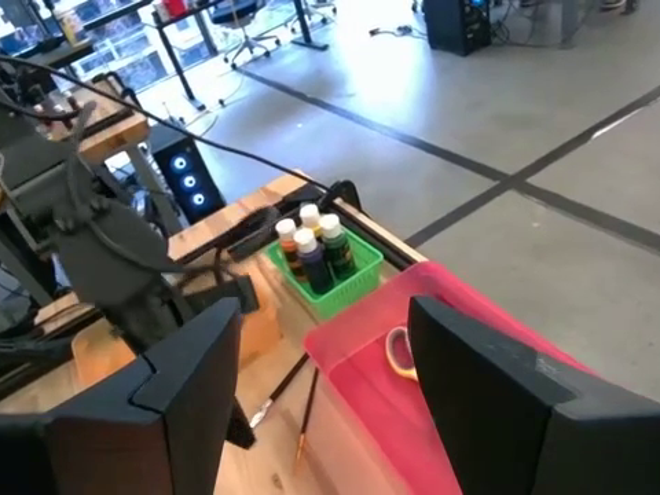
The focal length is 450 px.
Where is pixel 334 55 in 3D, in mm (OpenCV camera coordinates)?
(36, -1839, 4306)

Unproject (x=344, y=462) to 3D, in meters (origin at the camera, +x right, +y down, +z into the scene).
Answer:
(0.013, 0.216, 0.456)

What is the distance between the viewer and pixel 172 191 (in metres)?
2.40

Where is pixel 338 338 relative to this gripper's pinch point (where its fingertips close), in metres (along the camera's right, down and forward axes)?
(0.008, 0.089, 0.423)

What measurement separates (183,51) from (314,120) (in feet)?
7.58

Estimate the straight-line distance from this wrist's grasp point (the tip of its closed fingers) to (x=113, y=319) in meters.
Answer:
0.28

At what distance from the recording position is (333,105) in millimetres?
3379

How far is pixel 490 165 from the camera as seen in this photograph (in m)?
2.26

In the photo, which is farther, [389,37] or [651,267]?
[389,37]

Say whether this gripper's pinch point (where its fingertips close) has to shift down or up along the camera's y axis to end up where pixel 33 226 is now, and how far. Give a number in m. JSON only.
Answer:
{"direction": "up", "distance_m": 0.034}

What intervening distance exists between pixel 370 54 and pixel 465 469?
4343mm

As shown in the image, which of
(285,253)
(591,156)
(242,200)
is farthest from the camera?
(591,156)

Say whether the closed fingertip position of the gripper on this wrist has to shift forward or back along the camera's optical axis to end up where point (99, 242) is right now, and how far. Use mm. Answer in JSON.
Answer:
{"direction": "forward", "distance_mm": 207}

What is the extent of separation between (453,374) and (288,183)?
84.9cm

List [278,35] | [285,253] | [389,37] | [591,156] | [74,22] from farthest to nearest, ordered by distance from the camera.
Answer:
[278,35]
[389,37]
[74,22]
[591,156]
[285,253]

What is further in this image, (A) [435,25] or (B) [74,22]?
(A) [435,25]

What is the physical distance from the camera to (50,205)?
31.5 cm

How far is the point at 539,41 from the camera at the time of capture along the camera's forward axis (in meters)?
3.27

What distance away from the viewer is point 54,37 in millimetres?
2618

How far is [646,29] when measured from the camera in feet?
9.67

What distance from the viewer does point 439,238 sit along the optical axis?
194.4cm

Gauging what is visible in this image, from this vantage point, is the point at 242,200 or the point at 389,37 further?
the point at 389,37

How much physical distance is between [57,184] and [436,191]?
79.71 inches

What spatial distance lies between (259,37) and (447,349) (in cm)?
555.2

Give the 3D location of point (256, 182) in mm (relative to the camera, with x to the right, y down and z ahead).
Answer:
(-467, -410, 2789)

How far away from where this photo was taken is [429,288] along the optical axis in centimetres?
56.5

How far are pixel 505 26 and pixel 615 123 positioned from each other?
157.4 cm
